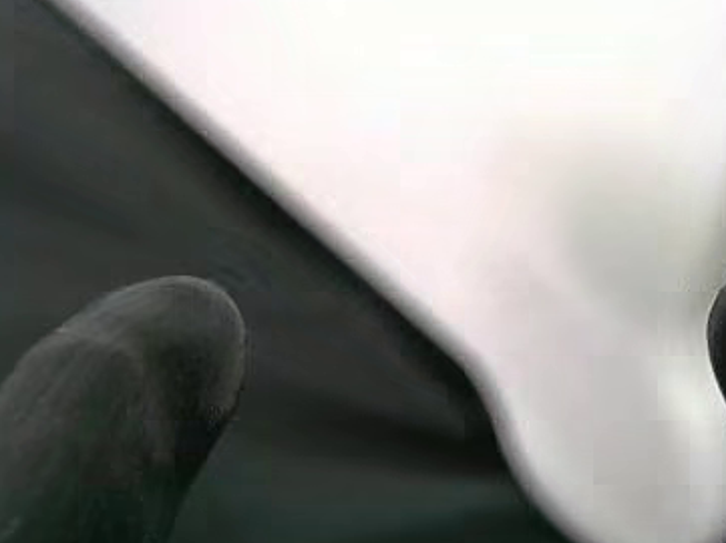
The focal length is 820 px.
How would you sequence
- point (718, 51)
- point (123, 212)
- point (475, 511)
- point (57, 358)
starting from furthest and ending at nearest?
point (123, 212)
point (475, 511)
point (718, 51)
point (57, 358)

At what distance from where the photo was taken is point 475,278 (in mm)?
183

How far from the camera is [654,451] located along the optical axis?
0.158 m

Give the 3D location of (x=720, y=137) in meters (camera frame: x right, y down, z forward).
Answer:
(0.054, -0.020, 0.119)

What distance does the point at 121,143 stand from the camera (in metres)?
0.269

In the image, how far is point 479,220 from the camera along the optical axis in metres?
0.175

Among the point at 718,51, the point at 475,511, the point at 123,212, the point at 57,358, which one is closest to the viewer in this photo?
the point at 57,358

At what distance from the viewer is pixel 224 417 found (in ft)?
0.305

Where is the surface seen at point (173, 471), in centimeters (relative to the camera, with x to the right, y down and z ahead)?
(-1.8, 1.9, 7.8)

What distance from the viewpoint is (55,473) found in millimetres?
64

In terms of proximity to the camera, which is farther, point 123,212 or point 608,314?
point 123,212

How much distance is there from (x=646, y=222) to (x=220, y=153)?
6.43 inches

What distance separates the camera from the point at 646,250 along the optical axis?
137 mm

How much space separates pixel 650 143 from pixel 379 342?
90 millimetres

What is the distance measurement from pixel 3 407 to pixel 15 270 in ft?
0.525

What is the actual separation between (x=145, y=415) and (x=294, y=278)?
5.60 inches

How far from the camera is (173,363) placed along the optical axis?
8.3 centimetres

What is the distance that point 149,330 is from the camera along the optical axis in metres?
0.083

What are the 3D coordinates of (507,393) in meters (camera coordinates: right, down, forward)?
(0.033, 0.028, 0.186)

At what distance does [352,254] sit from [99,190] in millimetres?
82

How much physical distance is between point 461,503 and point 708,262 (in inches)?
2.72

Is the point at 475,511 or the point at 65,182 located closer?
the point at 475,511

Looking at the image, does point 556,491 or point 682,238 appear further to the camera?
point 556,491
